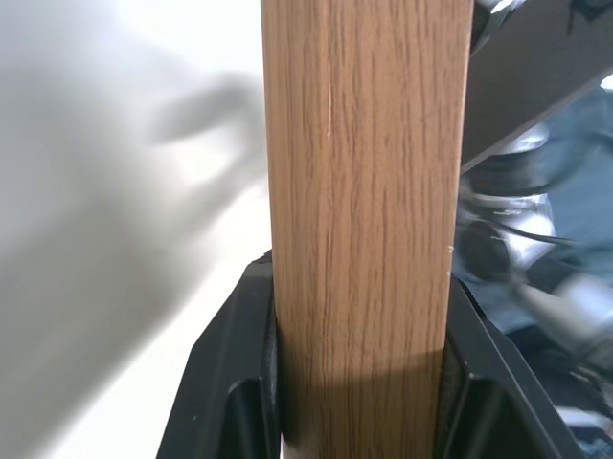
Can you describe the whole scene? A long brown piece with wood grain fills the middle of the view, with black gripper fingers on either side of its lower part. Behind it on the left is a pale, shadowed surface, and on the right is a blurry clutter of dark, silvery and bluish things.
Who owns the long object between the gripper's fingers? The photo can't show who owns it, so I can't tell.
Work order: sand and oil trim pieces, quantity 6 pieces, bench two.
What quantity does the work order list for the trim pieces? 6 pieces
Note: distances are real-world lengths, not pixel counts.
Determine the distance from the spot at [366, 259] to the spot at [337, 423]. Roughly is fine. Best guess: 0.03 metres.
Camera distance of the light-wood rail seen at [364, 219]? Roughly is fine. Maybe 0.06 metres.
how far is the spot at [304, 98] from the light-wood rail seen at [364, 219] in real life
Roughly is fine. Around 0.02 metres.
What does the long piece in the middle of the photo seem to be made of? It seems to be made of wood, with a visible brown grain.
